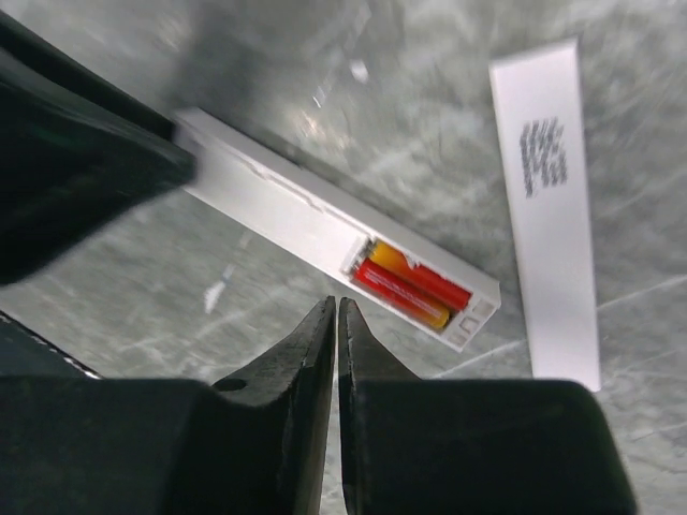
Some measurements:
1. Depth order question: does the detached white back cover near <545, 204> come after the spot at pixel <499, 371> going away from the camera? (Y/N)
N
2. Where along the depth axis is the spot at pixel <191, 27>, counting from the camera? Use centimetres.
17.2 centimetres or so.
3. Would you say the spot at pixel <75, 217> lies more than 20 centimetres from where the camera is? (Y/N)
N
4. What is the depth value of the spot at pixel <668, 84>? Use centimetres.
Close to 14.3 centimetres.
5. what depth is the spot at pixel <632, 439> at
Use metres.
Its depth is about 0.205 metres.
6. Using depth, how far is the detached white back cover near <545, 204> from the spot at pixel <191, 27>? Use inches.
6.3 inches or so.
